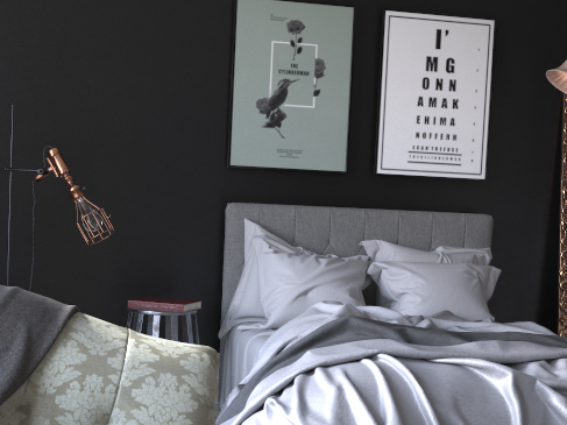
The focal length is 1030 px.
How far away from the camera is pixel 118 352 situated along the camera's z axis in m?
2.51

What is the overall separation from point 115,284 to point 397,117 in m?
2.12

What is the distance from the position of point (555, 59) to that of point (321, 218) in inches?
78.4

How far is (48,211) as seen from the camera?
637 cm

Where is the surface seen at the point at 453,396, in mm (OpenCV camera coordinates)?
(685, 740, 4116)

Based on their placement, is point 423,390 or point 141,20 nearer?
point 423,390

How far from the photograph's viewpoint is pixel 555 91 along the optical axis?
7.08 meters

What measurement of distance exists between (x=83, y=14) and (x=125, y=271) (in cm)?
160

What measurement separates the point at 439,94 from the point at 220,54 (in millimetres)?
1465

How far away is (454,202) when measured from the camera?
6.94m

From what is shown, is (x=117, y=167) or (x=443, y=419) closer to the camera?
(x=443, y=419)

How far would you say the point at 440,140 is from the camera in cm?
685

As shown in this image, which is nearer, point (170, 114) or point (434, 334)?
point (434, 334)

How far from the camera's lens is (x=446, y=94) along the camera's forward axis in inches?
270

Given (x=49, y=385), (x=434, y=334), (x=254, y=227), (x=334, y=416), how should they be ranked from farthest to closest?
1. (x=254, y=227)
2. (x=434, y=334)
3. (x=334, y=416)
4. (x=49, y=385)

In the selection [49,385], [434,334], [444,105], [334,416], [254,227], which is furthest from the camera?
[444,105]

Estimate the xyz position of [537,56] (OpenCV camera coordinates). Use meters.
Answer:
(1.72, -1.05, 7.04)

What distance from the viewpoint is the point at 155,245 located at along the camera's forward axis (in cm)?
652

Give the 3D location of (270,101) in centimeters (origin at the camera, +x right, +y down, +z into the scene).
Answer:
(-8, -70, 661)

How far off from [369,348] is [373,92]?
9.01 ft

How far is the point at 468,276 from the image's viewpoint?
6.27 metres

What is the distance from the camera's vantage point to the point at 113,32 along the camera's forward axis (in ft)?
21.1

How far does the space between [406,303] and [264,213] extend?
108 centimetres
